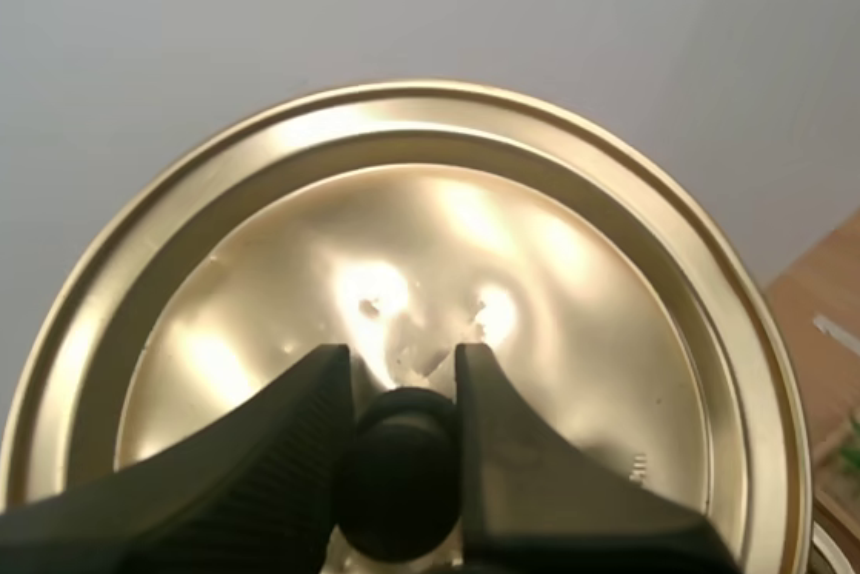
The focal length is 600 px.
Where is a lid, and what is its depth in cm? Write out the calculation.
Location: (400, 220)
Edges: (70, 279), (783, 352)
Span in the image = √((783 − 70)² + (352 − 279)²) = 717 px
Actual span ≈ 15.9 cm
Depth = focal length × actual span ÷ span in the image = 600 × 15.9 ÷ 717 = 13.3 cm
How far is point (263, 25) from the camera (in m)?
0.291
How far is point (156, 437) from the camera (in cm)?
13.6
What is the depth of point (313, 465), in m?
0.097
